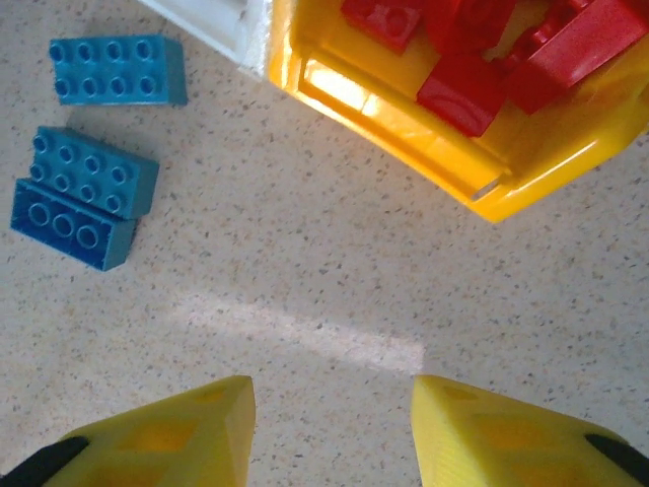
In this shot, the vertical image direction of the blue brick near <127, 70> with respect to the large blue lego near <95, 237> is up.
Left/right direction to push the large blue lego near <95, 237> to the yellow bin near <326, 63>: right.
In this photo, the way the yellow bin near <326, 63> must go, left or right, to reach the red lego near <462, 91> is right.
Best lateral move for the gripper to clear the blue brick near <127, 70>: right.
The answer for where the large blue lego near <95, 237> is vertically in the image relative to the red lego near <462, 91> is down.
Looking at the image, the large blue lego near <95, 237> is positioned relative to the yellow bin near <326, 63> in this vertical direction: down.
